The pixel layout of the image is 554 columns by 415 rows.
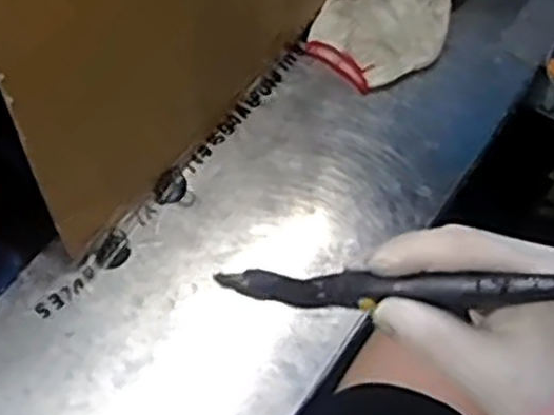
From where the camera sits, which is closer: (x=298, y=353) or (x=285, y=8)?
(x=298, y=353)

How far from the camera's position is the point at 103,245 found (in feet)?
2.079

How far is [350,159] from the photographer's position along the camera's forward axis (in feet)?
2.316

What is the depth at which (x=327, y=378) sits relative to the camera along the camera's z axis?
2.016 feet

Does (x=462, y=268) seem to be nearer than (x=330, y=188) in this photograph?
Yes

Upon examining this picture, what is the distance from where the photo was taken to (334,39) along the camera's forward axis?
75.5 cm

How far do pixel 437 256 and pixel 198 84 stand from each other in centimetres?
33.0

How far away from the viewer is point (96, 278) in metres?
0.627

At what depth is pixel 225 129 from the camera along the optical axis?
2.306ft

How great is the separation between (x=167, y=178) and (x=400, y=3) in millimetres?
290

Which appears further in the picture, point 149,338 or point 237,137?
point 237,137

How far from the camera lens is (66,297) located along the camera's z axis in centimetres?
61.9

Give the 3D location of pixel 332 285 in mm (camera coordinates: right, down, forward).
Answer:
(24, 35, 365)

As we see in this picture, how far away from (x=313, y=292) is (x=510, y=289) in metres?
0.086

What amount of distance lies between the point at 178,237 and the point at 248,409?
0.149 metres

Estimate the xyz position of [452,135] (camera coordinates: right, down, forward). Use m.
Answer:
(0.153, -0.064, 0.723)

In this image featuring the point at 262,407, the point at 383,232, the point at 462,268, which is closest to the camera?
the point at 462,268

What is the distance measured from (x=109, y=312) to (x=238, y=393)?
11.6cm

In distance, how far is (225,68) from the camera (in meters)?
0.653

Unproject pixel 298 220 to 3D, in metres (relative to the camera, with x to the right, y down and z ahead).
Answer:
(0.017, 0.011, 0.669)

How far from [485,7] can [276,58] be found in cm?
22.6

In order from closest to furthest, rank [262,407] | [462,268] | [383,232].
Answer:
1. [462,268]
2. [262,407]
3. [383,232]

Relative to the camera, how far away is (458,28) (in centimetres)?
78.4
